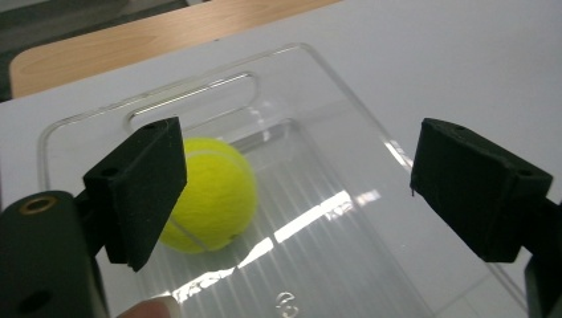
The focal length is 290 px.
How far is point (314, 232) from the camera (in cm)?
19.6
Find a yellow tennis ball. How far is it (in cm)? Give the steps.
Pixel: (216, 192)
Opposite edges: (201, 252), (227, 143)
Size in the image = √((227 - 201)² + (252 - 143)²) = 112 px
Real size ≈ 6.3 cm
Depth = focal length · real size / size in the image = 290 · 6.3 / 112 = 16.3 cm
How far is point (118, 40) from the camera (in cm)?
32.4
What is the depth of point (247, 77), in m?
0.27
